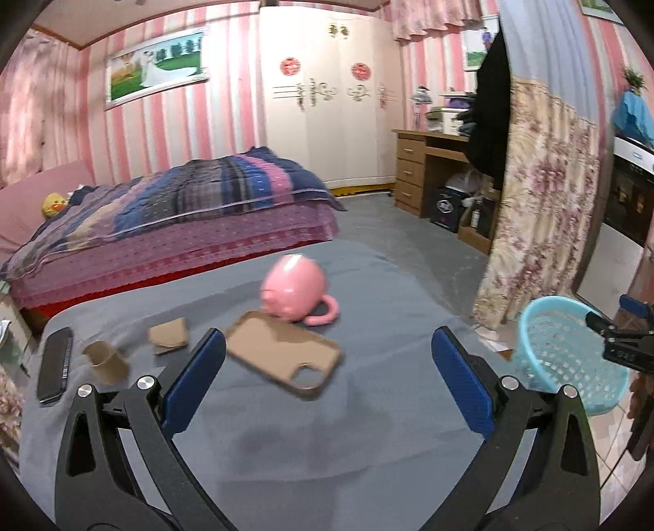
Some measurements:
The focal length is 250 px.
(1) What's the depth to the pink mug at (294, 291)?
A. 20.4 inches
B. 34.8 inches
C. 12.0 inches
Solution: C
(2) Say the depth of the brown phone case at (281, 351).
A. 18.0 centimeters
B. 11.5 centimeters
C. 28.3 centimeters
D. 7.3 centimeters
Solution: C
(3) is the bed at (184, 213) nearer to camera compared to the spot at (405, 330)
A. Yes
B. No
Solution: B
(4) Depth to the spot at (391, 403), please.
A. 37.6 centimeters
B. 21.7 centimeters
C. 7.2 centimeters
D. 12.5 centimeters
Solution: B
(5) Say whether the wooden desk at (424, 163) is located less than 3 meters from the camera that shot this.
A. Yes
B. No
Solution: A
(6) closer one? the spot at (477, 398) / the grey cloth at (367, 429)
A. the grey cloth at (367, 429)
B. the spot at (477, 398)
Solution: B
